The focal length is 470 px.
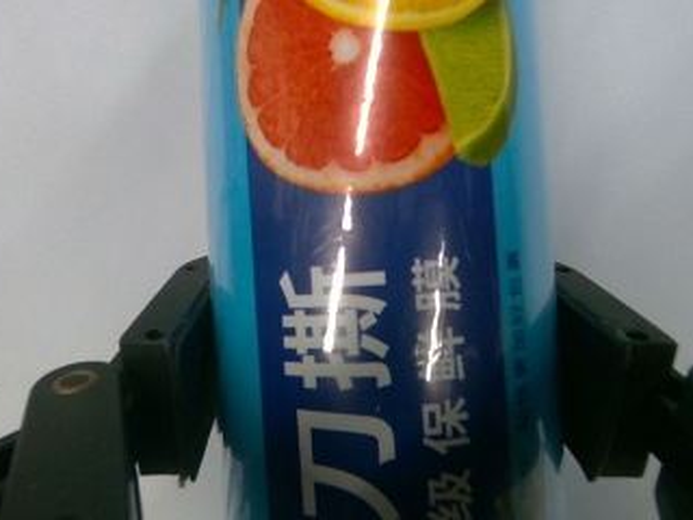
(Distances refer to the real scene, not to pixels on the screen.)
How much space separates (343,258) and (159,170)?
80 mm

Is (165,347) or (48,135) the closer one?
(165,347)

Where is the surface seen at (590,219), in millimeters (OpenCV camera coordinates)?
(54, -9, 107)

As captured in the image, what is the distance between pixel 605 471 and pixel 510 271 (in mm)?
37

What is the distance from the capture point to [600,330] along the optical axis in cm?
7.3

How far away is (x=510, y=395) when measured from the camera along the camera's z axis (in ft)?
0.217

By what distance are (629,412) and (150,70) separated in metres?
0.129

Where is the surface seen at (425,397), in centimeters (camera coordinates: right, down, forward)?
(1.0, 1.8, 6.3)

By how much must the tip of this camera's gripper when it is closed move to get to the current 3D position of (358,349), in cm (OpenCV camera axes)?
(-0.2, 0.4, -5.1)

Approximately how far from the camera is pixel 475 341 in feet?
0.209

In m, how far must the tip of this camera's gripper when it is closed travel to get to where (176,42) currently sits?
0.081

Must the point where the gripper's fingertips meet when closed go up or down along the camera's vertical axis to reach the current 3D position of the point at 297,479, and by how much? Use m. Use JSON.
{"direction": "down", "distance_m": 0.023}

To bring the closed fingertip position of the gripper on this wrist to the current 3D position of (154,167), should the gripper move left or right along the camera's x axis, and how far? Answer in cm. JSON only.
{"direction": "left", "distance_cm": 5.4}

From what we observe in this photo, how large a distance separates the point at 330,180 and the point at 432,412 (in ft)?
0.110

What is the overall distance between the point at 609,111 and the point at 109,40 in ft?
0.413

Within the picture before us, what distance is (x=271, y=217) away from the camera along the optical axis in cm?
6.4

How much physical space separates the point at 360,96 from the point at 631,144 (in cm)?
7.6

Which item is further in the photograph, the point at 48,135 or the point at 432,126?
the point at 48,135

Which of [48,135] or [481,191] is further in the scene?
[48,135]

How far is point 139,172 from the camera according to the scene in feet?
0.400

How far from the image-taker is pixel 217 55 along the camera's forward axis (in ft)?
0.219

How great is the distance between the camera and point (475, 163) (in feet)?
0.203

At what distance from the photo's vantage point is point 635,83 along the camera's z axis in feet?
0.346

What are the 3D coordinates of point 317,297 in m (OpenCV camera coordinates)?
(-0.004, 0.005, 0.063)

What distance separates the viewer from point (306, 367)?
0.211 ft
